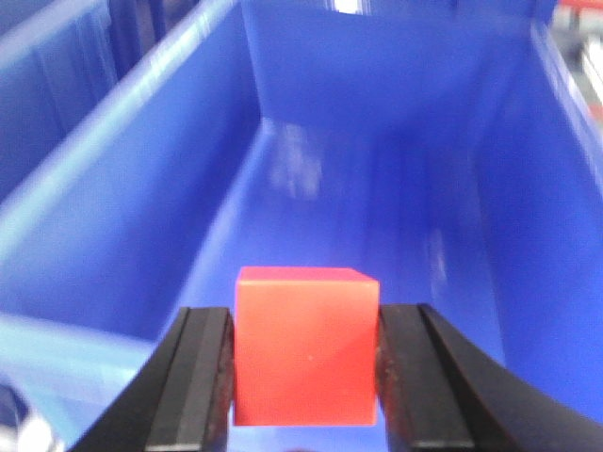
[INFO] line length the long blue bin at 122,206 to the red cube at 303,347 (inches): 10.7
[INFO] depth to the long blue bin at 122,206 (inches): 13.4
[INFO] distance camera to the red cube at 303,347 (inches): 4.0
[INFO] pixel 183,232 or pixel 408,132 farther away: pixel 408,132
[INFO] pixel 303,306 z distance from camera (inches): 4.0
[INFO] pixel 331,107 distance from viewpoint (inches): 23.8
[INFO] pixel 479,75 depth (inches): 21.4
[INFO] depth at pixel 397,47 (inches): 21.3
